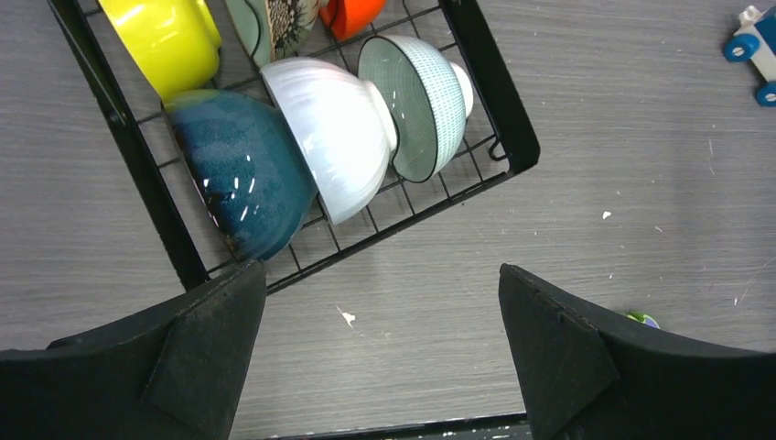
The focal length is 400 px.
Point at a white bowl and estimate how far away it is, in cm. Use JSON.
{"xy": [332, 105], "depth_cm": 23.4}
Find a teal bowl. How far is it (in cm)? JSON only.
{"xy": [249, 171], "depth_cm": 22.0}
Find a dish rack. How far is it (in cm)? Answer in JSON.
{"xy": [502, 142], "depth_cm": 35.5}
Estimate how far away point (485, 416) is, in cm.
37.2
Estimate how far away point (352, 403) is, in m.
0.349
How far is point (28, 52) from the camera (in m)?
0.311
